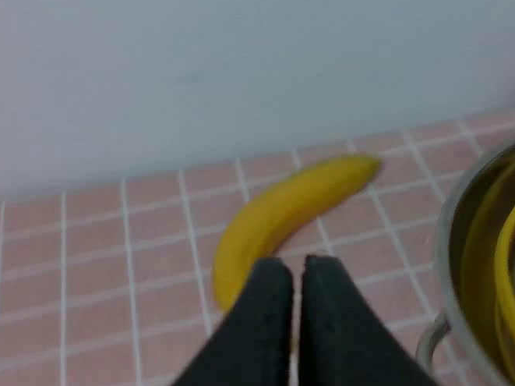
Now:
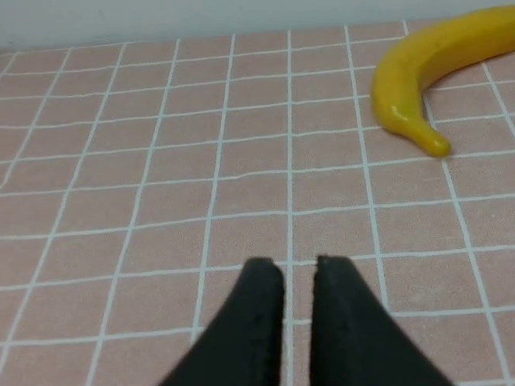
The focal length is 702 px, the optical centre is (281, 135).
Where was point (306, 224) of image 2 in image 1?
out of view
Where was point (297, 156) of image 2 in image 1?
[144, 370]
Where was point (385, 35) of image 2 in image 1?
[221, 181]
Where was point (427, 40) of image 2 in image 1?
[261, 212]
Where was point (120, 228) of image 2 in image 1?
out of view
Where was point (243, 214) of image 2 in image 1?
out of view
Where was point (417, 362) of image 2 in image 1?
on the gripper
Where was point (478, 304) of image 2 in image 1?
out of view
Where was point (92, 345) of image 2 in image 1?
out of view
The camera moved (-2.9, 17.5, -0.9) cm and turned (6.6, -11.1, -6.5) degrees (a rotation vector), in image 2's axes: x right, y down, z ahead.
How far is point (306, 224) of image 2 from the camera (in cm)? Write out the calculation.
Match in image 1: out of view, so can't triangulate
Estimated depth ≈ 38.1 cm
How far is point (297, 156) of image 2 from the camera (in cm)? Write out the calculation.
Match in image 1: (144, 370)
Lens distortion: small
Corrected for the turn = (144, 370) rotated by (-6.6, 11.1, 6.5) degrees = (248, 447)
Shift in y = 447 - 156 = 291 px
Pixels from centre = 447 - 135 = 312 px
Depth = (focal length × move down - pixels from centre × move ahead) / shift = (702 × 17.5 - 312 × (-0.9)) / 291 = (12285 - (-280.8)) / 291 = 12565.8 / 291 = 43.2 cm
